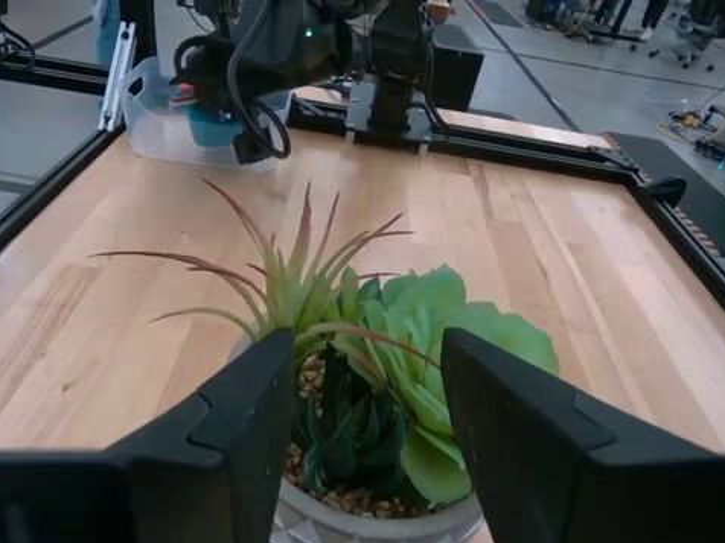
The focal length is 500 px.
The approach depth from the fingertips to the plant pot @ column 312, row 525 is about 3.4 cm.
Relative to my fingers, the plant pot @ column 312, row 525 is on my left.
